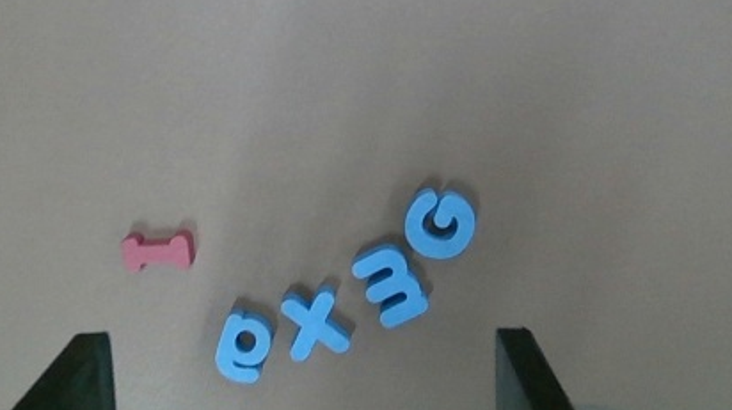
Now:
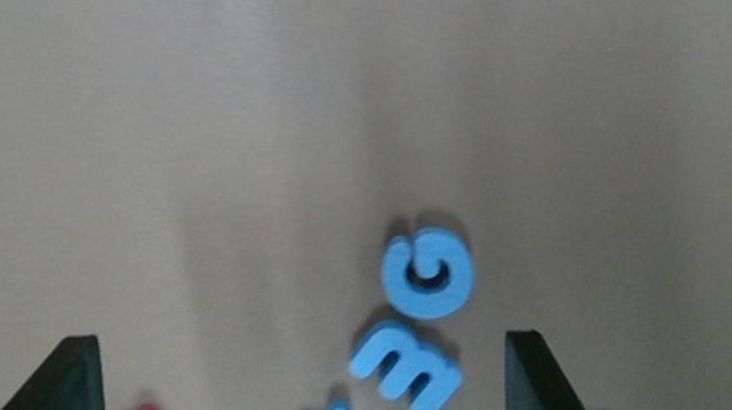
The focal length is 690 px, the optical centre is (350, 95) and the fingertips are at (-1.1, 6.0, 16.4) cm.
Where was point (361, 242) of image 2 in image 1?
[401, 181]
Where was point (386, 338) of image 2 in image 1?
[388, 256]
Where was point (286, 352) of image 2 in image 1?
[309, 237]
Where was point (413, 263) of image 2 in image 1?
[434, 212]
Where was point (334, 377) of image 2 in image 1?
[333, 270]
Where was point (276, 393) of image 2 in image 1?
[284, 265]
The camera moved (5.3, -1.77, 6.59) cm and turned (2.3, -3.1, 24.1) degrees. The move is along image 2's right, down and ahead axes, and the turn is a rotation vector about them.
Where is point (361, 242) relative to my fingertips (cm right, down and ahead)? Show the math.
Match in image 1: (401, 181)
Lens distortion: small
With the camera's turn undone = (401, 181) rotated by (-2.3, 3.1, -24.1) degrees = (475, 173)
Parallax in x = 475 - 361 = 114 px
Pixels from centre = 475 - 350 = 125 px
Depth = (focal length × move right - pixels from centre × move ahead) / parallax = (690 × 5.3 - 125 × 6.59) / 114 = (3657 - 823.75) / 114 = 2833.25 / 114 = 24.9 cm
Right of the camera = (x - centre x) × depth / focal length = (361 - 350) × 24.9 / 690 = 0.4 cm
Down from the camera = (y - centre y) × depth / focal length = (242 - 95) × 24.9 / 690 = 5.3 cm
Offset = (right, down, depth) - fingertips = (0.4, 5.3, 24.9) - (-1.1, 6.0, 16.4) = (1.5, -0.7, 8.5) cm
Would the fingertips close on that exact spot? no
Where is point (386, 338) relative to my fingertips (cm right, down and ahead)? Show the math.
Match in image 1: (388, 256)
Lens distortion: small
With the camera's turn undone = (388, 256) rotated by (-2.3, 3.1, -24.1) degrees = (494, 248)
Parallax in x = 494 - 386 = 108 px
Pixels from centre = 494 - 350 = 144 px
Depth = (focal length × move right - pixels from centre × move ahead) / parallax = (690 × 5.3 - 144 × 6.59) / 108 = (3657 - 948.96) / 108 = 2708.04 / 108 = 25.1 cm
Right of the camera = (x - centre x) × depth / focal length = (386 - 350) × 25.1 / 690 = 1.3 cm
Down from the camera = (y - centre y) × depth / focal length = (338 - 95) × 25.1 / 690 = 8.8 cm
Offset = (right, down, depth) - fingertips = (1.3, 8.8, 25.1) - (-1.1, 6.0, 16.4) = (2.4, 2.8, 8.7) cm
Would the fingertips close on that exact spot? no
